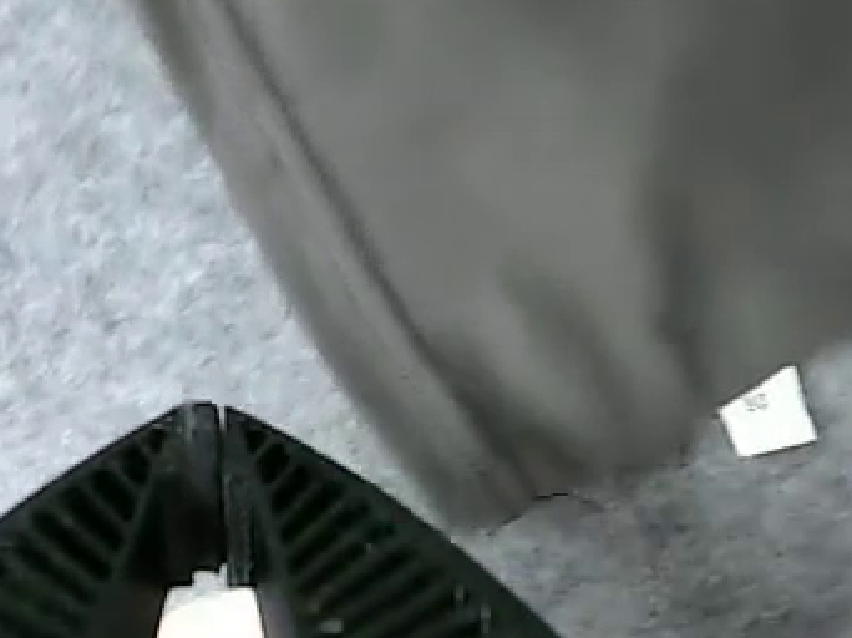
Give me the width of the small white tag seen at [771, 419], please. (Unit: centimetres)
1.6
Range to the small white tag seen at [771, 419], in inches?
9.1
